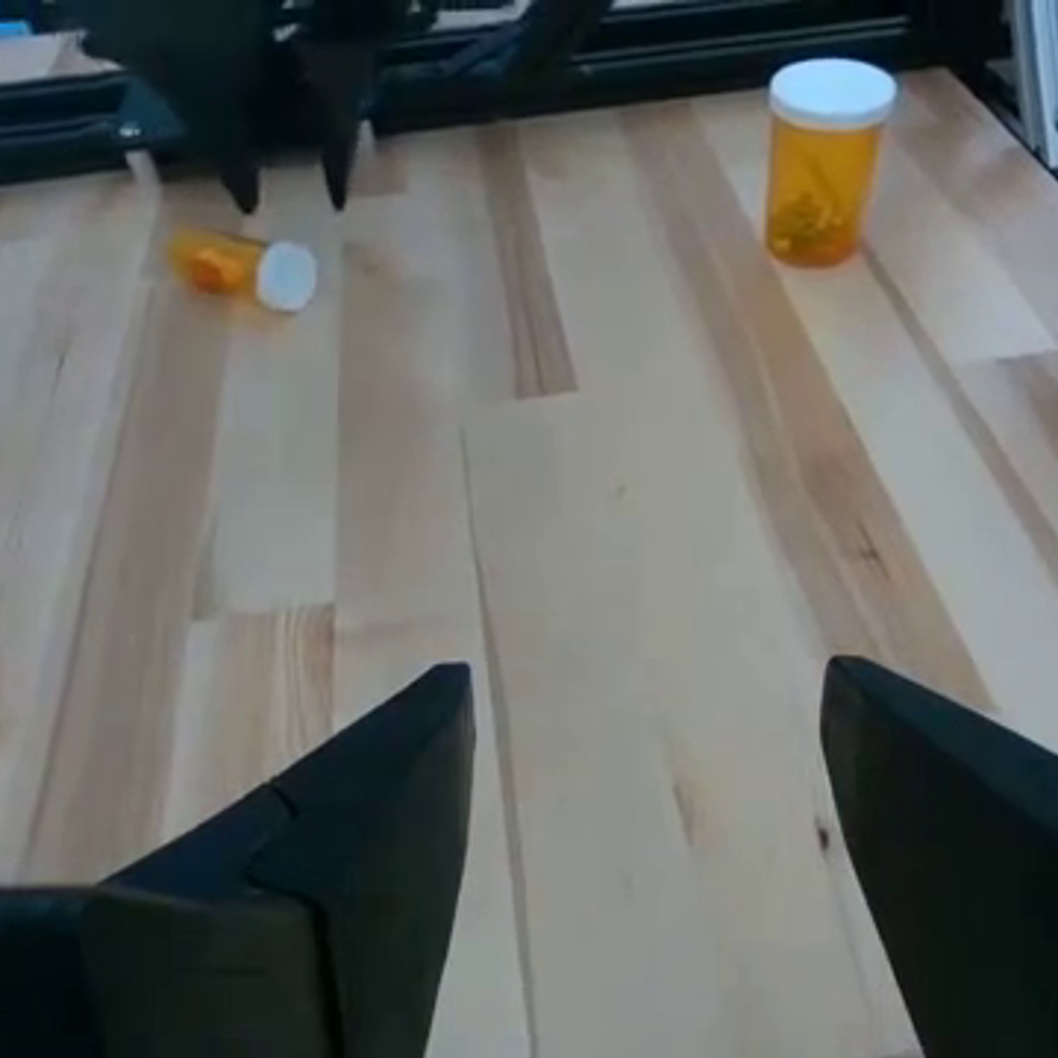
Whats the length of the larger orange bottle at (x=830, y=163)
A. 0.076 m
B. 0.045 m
A.
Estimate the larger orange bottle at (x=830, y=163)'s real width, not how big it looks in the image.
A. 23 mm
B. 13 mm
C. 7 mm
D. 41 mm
D.
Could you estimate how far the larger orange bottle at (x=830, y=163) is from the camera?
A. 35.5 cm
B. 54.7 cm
A.
